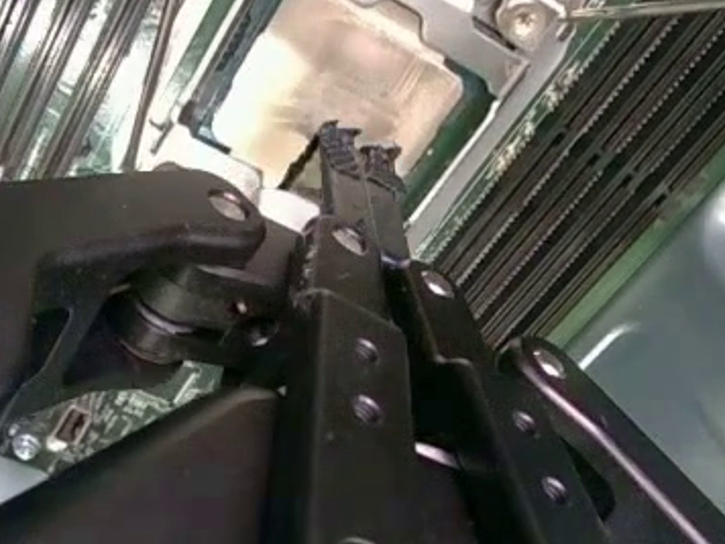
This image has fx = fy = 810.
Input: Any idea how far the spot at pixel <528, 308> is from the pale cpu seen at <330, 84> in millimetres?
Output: Somewhere around 82 millimetres.
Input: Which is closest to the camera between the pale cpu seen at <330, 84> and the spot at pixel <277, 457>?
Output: I'd say the spot at pixel <277, 457>.
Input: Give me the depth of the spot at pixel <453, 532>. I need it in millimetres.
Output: 84 millimetres from the camera.
